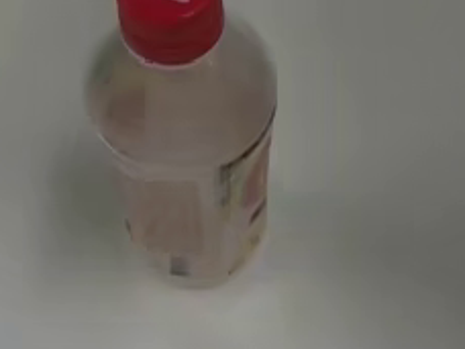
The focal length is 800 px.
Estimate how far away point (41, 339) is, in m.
0.384
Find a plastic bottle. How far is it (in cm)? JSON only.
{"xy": [184, 123], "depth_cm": 26.2}
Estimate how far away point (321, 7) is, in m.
0.485
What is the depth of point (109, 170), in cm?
42.9
